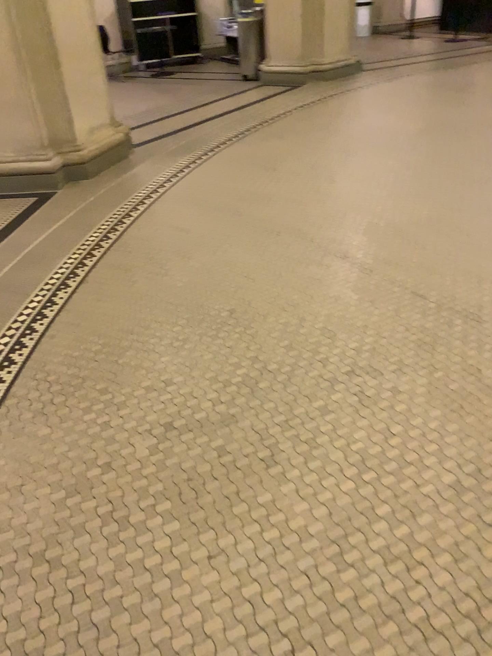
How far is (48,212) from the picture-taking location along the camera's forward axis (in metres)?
3.80

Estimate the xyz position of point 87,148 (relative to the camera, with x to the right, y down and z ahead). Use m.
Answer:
(-1.32, -1.44, 4.53)

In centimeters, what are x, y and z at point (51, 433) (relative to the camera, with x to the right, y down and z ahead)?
(-67, 39, 188)

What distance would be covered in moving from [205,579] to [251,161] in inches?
144

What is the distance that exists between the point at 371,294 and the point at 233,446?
1.12 meters

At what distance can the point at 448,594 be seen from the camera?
4.28ft

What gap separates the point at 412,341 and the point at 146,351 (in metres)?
1.10

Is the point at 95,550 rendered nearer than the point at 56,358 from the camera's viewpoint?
Yes

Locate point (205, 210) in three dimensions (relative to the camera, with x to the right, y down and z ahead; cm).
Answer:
(-27, -74, 363)

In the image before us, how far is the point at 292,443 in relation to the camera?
1768 mm

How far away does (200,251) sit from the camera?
3.09m

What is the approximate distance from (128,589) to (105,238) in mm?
2375

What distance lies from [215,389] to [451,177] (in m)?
2.72

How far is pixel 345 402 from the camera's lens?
75.4 inches

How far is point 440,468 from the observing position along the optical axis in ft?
5.35

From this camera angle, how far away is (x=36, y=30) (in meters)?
3.91

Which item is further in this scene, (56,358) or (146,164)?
(146,164)

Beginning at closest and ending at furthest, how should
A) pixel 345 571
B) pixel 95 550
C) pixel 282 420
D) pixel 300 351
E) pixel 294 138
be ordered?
1. pixel 345 571
2. pixel 95 550
3. pixel 282 420
4. pixel 300 351
5. pixel 294 138

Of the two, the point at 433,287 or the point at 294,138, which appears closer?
the point at 433,287

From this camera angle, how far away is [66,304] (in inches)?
105

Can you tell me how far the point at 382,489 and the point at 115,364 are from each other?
116cm

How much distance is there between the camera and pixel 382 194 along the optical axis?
3.64 m

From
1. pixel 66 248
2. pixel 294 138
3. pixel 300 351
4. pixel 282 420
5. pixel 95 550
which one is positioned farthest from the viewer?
pixel 294 138
